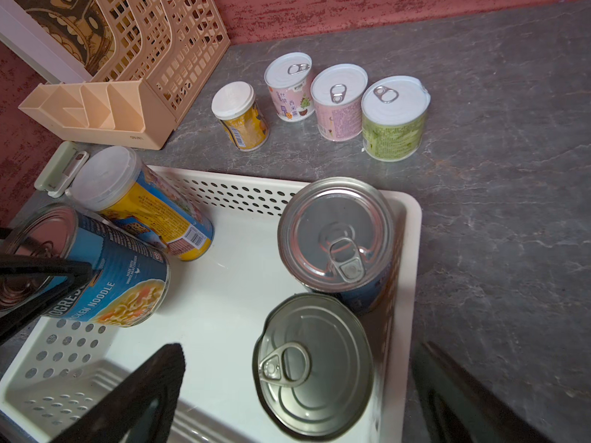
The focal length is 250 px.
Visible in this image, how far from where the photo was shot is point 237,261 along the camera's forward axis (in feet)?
1.042

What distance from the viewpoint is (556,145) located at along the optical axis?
0.280 meters

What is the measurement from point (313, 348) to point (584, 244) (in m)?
0.274

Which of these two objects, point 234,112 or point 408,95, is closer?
point 408,95

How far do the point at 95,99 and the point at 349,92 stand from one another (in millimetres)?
505

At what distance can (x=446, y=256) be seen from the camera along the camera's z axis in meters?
0.260

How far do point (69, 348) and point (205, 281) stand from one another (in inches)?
6.00

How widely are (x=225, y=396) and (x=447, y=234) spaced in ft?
0.923

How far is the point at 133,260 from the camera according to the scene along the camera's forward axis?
23.7cm

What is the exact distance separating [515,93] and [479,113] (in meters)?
0.052

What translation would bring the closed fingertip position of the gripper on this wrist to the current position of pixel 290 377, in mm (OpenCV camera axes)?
(-3, 39, 56)

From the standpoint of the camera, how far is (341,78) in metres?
0.333

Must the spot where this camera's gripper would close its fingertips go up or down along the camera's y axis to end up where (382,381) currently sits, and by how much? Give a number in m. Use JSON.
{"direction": "down", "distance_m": 0.051}

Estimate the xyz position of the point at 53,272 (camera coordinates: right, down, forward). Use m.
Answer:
(-0.169, 0.033, 0.173)

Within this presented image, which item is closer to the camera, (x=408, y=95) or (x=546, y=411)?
(x=546, y=411)

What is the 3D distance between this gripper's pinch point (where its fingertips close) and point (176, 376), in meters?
0.045

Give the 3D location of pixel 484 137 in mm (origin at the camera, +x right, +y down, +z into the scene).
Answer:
(233, -96, 307)

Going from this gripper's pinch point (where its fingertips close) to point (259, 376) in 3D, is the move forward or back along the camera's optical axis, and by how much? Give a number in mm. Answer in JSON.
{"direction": "forward", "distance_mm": 59}

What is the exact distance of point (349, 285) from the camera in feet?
0.539

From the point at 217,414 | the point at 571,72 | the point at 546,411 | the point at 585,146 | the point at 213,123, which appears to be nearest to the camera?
the point at 546,411

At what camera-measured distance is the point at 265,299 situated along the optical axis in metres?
0.288

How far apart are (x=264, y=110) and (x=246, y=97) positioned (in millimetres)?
100

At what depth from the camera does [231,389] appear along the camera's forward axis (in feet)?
0.842

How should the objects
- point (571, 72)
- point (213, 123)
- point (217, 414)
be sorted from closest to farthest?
1. point (217, 414)
2. point (571, 72)
3. point (213, 123)

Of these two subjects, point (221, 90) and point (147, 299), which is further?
point (221, 90)

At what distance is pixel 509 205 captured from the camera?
0.266 m

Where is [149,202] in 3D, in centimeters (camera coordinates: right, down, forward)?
(-14.8, -1.8, 25.1)
